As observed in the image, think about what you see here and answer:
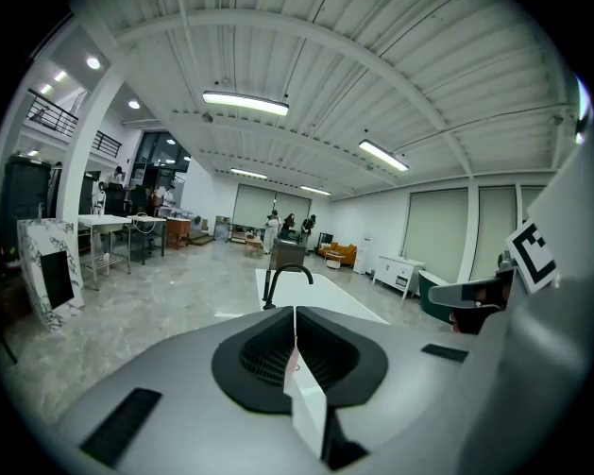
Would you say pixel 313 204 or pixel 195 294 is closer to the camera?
pixel 195 294

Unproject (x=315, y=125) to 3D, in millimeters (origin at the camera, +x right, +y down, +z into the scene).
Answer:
(340, -2013, 2153)

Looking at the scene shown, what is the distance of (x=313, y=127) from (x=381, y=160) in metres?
1.684

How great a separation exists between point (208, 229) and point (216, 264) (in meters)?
3.046

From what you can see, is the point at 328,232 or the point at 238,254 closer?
the point at 238,254

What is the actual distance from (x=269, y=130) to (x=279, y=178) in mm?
2825

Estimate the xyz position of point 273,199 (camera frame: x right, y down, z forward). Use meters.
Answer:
(-0.909, -1.462, 5.345)

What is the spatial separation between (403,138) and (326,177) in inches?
114.01

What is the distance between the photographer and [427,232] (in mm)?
2709

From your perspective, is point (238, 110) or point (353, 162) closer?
point (238, 110)

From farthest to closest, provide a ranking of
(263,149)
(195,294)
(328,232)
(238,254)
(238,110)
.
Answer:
(328,232) → (238,254) → (263,149) → (238,110) → (195,294)

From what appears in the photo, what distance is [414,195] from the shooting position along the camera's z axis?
312.2 cm

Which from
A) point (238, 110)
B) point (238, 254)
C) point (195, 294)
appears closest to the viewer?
point (195, 294)

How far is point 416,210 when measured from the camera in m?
3.017

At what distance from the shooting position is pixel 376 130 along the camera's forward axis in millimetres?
1919

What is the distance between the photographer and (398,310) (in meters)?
2.000

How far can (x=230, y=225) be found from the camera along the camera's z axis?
526.0 centimetres

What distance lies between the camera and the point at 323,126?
7.017 ft

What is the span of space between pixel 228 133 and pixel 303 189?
10.761 feet

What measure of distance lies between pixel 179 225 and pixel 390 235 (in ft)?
18.482

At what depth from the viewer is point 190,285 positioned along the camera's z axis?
5.457 ft

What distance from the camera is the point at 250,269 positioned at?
2.951m

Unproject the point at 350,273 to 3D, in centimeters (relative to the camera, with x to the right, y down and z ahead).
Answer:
(168.0, 112.0, 421.3)
